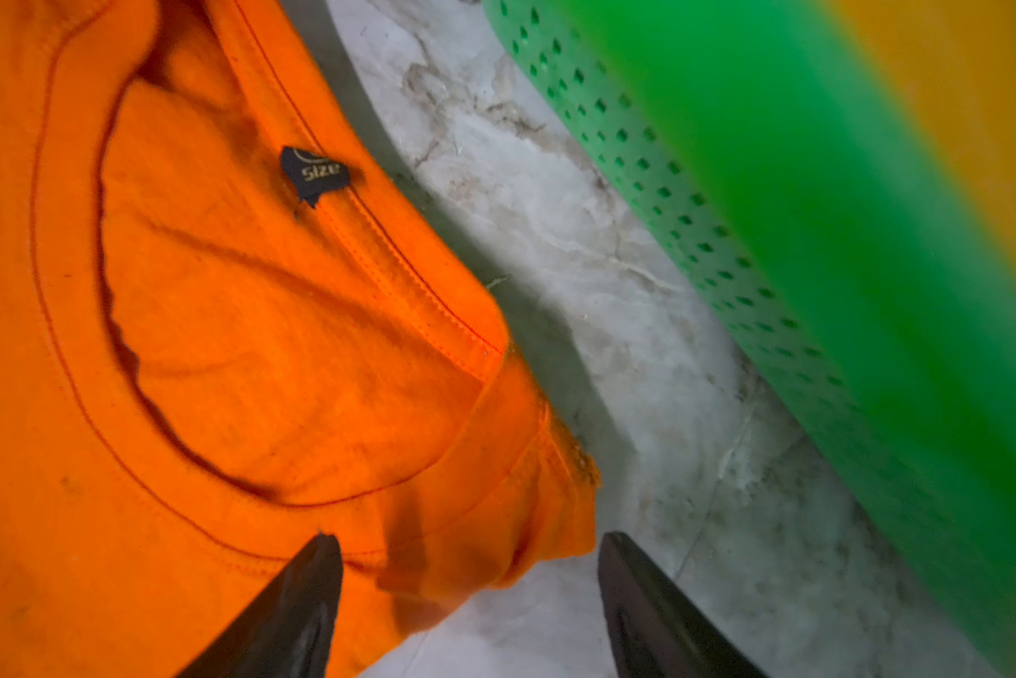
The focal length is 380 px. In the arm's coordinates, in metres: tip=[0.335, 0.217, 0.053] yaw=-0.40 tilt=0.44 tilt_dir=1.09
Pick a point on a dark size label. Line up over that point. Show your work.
Dark size label: at (319, 175)
Going straight down, the gripper lands at: (473, 531)
Error right in the image ≈ -0.046 m
Error up in the image ≈ 0.094 m
Image right, in the arm's axes = (cos(yaw), sin(yaw)) = (cos(-0.40), sin(-0.40)) = (0.921, -0.389)
Image up, in the arm's axes = (-sin(yaw), cos(yaw)) = (0.389, 0.921)
Move = error right × image right + error up × image up = -0.046 × (0.921, -0.389) + 0.094 × (0.389, 0.921) = (-0.006, 0.104) m
New position = tip + move = (0.335, 0.217) + (-0.006, 0.104) = (0.329, 0.321) m
Length of the move = √((-0.006)² + 0.104²) = 0.104 m
Already lined up (within 0.02 m)? 0.104 ≥ 0.02, so no
